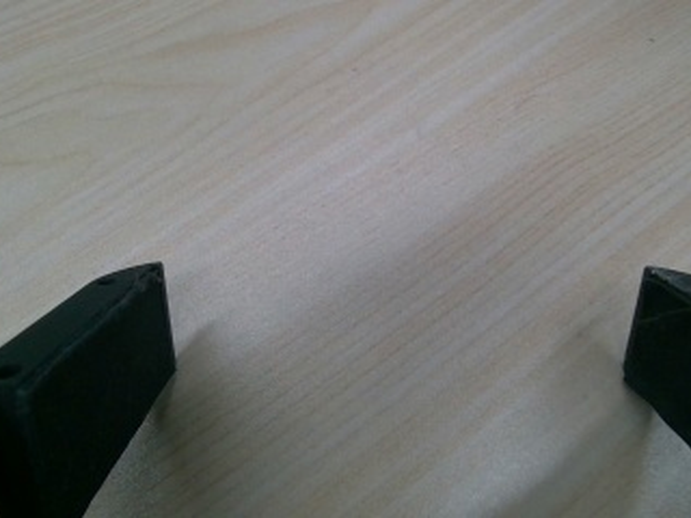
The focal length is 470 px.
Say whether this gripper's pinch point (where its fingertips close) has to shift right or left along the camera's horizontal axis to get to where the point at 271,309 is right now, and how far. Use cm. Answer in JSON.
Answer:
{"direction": "left", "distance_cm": 2.9}

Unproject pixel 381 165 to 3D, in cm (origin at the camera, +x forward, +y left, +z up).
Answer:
(11.9, -0.9, 2.4)

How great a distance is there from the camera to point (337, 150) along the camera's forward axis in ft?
0.400

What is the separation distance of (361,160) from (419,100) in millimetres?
26

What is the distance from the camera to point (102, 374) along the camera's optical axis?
66 mm

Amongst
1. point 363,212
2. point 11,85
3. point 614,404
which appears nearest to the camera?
point 614,404

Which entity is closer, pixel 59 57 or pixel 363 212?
pixel 363 212

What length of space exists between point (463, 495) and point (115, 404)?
0.063 metres

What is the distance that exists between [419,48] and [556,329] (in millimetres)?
88

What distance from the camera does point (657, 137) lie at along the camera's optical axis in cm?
12.0

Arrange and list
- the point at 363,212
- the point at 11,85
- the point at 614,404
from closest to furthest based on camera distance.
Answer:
the point at 614,404, the point at 363,212, the point at 11,85

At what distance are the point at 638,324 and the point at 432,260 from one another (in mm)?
43

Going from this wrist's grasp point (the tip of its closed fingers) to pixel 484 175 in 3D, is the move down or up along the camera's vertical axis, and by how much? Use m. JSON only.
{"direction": "up", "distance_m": 0.028}

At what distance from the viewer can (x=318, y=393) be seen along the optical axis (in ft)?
0.315

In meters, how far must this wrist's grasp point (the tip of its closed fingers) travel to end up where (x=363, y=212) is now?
0.020

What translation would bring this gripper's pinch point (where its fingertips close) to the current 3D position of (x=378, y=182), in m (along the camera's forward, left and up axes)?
(0.004, 0.004, 0.027)

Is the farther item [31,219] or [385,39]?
[385,39]

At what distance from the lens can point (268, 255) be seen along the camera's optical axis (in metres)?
0.110

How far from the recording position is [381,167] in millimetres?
119

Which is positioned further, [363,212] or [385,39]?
[385,39]

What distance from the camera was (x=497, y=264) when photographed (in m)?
0.107

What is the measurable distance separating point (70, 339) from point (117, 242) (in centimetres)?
5.6

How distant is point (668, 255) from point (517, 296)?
38 mm

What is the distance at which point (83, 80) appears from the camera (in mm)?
136

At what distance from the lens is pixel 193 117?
0.128 m

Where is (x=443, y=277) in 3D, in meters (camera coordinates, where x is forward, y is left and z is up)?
(0.106, -0.022, -0.004)

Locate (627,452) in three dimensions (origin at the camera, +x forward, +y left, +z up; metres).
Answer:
(0.089, -0.055, -0.038)
